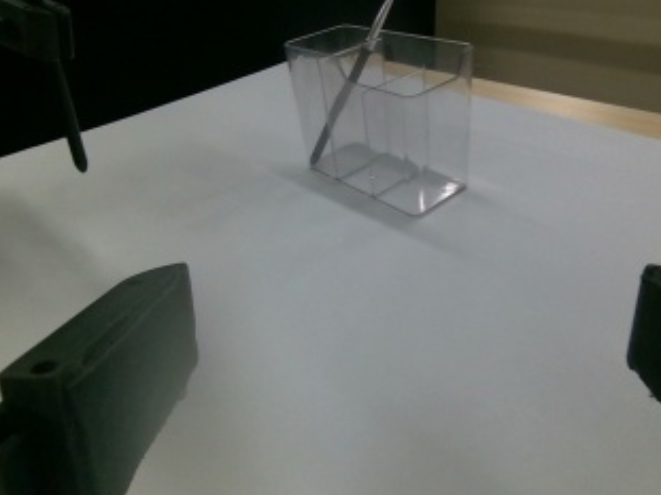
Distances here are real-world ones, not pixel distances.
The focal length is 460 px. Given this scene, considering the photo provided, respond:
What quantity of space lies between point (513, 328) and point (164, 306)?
7.51 inches

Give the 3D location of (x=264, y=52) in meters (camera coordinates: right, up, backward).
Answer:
(-0.143, 0.432, -1.036)

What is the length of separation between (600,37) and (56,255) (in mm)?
1464

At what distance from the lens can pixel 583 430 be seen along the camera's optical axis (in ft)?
0.583

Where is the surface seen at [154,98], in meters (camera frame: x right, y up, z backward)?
(-0.347, 0.295, -0.945)

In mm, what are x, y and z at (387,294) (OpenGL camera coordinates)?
(33, -26, -259)

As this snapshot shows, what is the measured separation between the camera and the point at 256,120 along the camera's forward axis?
50.3cm

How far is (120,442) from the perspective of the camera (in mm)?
67

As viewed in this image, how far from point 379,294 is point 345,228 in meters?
0.072

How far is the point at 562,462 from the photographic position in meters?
0.170

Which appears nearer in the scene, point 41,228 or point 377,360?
point 377,360

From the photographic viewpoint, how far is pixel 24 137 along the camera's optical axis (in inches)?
33.74

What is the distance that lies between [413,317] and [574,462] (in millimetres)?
99

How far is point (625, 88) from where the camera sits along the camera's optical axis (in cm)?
127.2

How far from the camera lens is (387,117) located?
28.1cm

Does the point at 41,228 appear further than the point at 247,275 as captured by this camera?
Yes

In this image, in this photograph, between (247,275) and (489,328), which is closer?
(489,328)

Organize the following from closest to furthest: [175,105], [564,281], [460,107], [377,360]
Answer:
[377,360] < [564,281] < [460,107] < [175,105]

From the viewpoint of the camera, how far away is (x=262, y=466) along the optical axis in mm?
192

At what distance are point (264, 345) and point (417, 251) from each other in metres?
0.109

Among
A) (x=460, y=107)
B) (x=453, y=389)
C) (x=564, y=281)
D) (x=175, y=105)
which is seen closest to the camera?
(x=453, y=389)

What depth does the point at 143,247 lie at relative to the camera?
1.102 feet

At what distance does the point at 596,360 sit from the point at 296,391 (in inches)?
5.49
